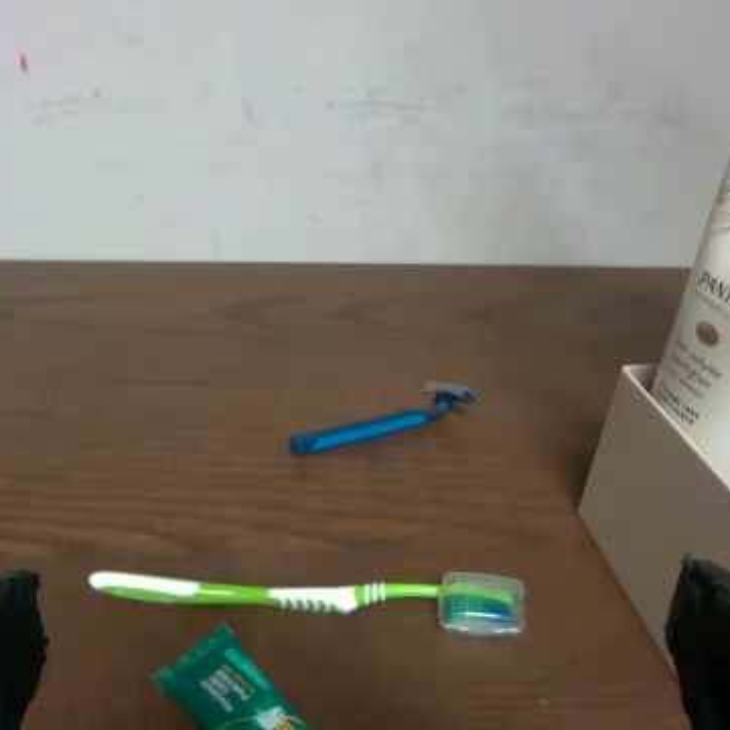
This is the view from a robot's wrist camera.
1. What's the horizontal offset of the green tube seen at 213,680 from the tool tip in this view?
Left 1.9 in.
2. Which direction along the image's vertical axis must the gripper shift to point at the green tube seen at 213,680?
Down.
3. Forward gap along the tool axis between gripper tips and the green tube seen at 213,680?
4.0 in.
